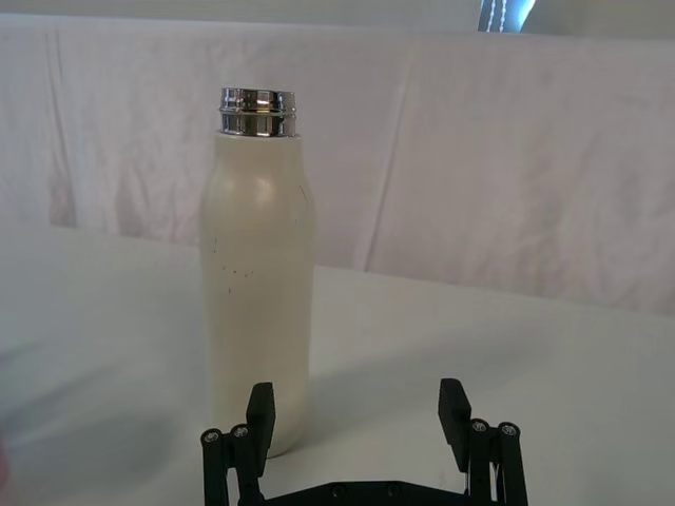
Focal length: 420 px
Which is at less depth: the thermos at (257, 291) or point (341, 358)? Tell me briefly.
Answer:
Closer: the thermos at (257, 291)
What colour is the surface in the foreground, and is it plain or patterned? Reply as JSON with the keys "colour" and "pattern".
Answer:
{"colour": "white", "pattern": "plain"}
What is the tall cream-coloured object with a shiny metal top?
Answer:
a bottle
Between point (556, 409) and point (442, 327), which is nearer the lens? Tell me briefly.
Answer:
Point (556, 409), it seems.
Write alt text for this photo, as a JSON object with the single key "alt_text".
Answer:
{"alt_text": "A cream bottle with a shiny silver top stands on a white surface in front of pale fabric, with the black jaws of a gripper at the bottom of the view."}
